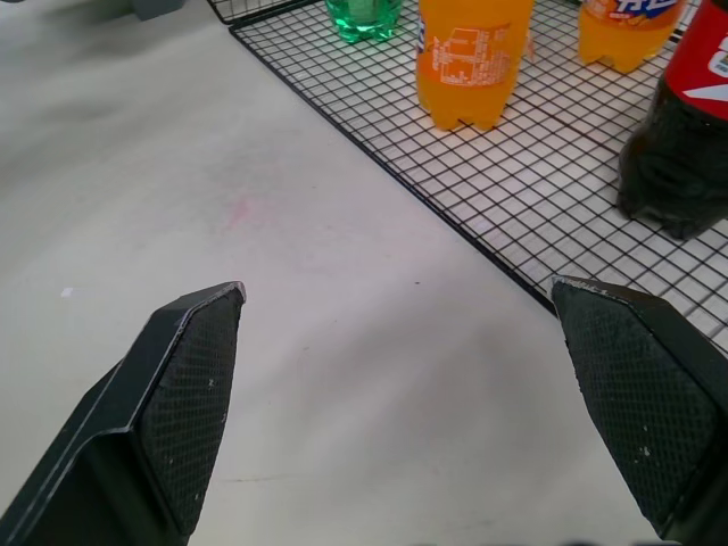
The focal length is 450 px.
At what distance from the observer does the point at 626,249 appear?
21.6 cm

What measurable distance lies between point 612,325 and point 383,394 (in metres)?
0.11

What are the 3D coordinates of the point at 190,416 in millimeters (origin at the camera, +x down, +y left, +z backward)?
(23, 26, -70)

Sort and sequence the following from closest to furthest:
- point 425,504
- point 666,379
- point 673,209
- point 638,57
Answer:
1. point 666,379
2. point 425,504
3. point 673,209
4. point 638,57

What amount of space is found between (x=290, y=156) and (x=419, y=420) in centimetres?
17.4

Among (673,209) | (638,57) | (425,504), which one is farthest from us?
(638,57)

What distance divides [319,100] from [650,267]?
0.22 m

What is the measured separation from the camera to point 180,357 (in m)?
0.07

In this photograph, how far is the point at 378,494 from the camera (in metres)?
0.15

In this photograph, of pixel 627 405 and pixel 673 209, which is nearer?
pixel 627 405

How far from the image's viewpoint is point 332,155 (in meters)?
0.27

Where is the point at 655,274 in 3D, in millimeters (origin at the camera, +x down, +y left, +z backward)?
(2, -138, -206)

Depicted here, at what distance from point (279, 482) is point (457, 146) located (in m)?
0.21

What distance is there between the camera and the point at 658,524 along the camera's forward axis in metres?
0.07

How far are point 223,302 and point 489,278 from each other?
149 millimetres

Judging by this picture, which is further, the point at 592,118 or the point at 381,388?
the point at 592,118

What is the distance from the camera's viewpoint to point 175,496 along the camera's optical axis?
0.07 m

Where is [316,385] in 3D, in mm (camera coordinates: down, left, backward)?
(46, 17, -180)

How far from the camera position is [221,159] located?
0.27 metres

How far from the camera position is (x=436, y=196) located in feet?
0.80

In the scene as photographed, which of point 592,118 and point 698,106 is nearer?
point 698,106

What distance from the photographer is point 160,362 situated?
6.5cm

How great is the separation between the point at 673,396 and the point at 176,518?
75 millimetres
